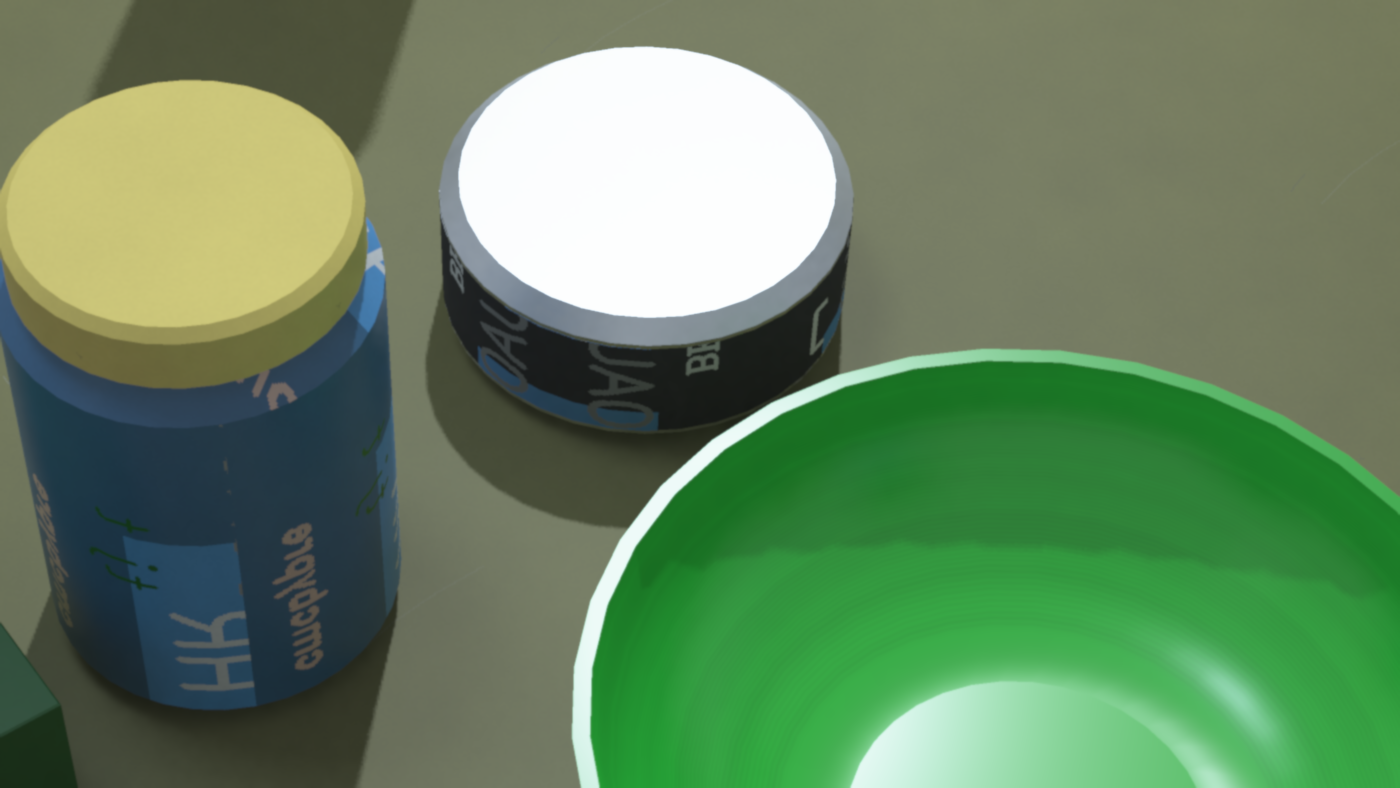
<question>Taking depth into account, what's the distance between the spot at pixel (1171, 759) and the jar located at (203, 390)?
A: 6.0 cm
B: 10.8 cm
C: 19.6 cm
D: 3.3 cm</question>
<answer>C</answer>
<question>What's the camera depth reading for the jar located at (203, 390)?
A: 190.2 cm
B: 79.7 cm
C: 123.1 cm
D: 51.5 cm</question>
<answer>D</answer>
<question>I need the actual distance from the can located at (644, 239) to the spot at pixel (707, 63), not the on-screen one.
A: 8.9 cm
B: 5.3 cm</question>
<answer>B</answer>
<question>Guess how far the can located at (644, 239) is from the lens.
A: 39.4 cm
B: 62.1 cm
C: 25.0 cm
D: 97.7 cm</question>
<answer>B</answer>
<question>depth from camera for the spot at pixel (133, 373)
A: 51.0 cm
B: 24.4 cm</question>
<answer>A</answer>
<question>How much is the distance from the spot at pixel (394, 274) to the spot at pixel (306, 301)?
A: 8.4 cm
B: 14.9 cm</question>
<answer>B</answer>
<question>Is distance camera to the spot at pixel (306, 301) smaller than 30 cm?
A: No
B: Yes</question>
<answer>A</answer>
